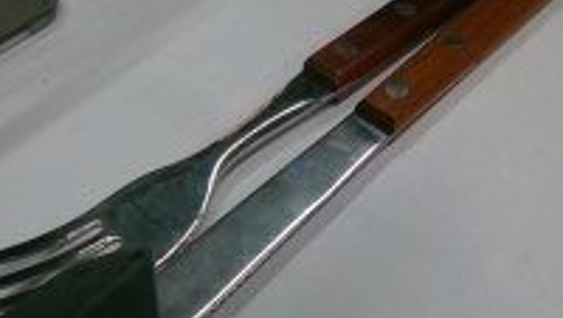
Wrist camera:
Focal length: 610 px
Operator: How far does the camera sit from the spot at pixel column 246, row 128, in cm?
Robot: It's about 16.0 cm away.
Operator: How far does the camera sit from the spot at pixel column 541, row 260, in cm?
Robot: It's about 13.2 cm away.
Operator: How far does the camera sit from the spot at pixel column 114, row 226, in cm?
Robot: It's about 14.4 cm away.
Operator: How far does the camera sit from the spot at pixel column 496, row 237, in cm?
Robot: It's about 13.7 cm away.
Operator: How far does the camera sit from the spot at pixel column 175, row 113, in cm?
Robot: It's about 17.0 cm away.
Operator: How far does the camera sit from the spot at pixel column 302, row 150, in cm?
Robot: It's about 15.8 cm away.
